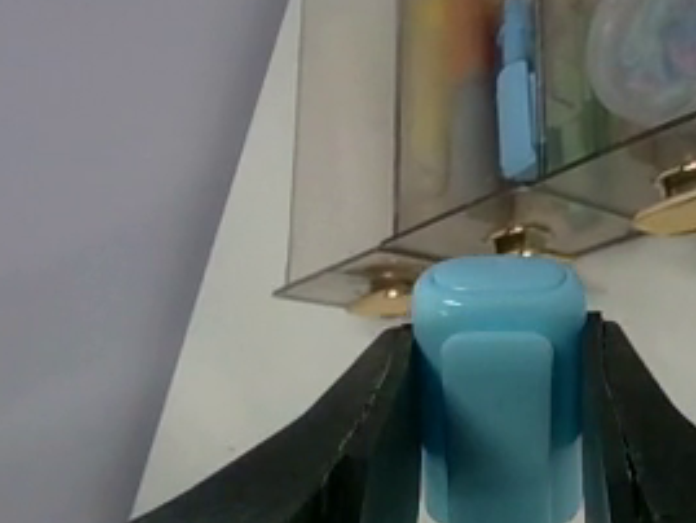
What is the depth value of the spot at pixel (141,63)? 636 millimeters
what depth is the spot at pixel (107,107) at 635 millimeters
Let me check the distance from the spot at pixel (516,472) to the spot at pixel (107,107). 531 millimeters
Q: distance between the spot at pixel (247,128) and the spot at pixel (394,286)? 298 millimeters
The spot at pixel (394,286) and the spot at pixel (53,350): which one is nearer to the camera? the spot at pixel (394,286)
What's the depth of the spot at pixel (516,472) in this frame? 144 millimeters
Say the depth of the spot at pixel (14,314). 642 millimeters
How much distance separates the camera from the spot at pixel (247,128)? 679 millimeters
